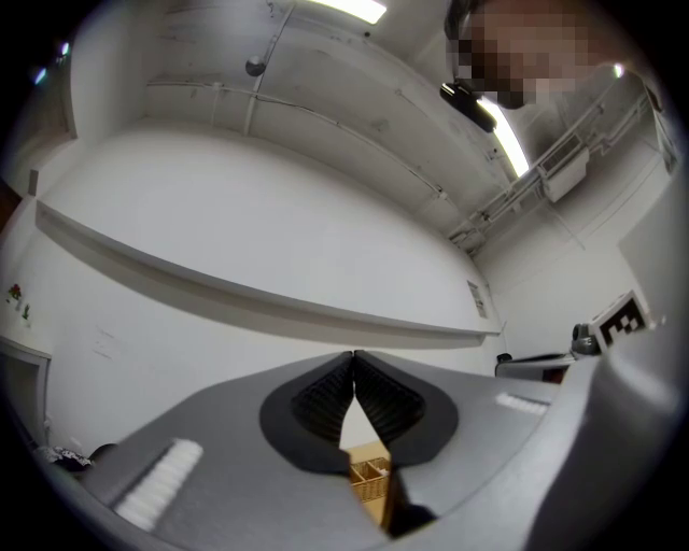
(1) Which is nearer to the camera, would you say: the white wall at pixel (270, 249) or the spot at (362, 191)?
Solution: white wall at pixel (270, 249)
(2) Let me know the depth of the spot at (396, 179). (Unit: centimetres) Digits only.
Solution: 174.4
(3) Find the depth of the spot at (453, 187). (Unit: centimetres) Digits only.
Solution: 194.6
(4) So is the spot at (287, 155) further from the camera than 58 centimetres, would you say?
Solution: yep
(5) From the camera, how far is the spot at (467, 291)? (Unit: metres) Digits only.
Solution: 1.875
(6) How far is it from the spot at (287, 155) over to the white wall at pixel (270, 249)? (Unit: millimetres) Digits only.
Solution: 1221
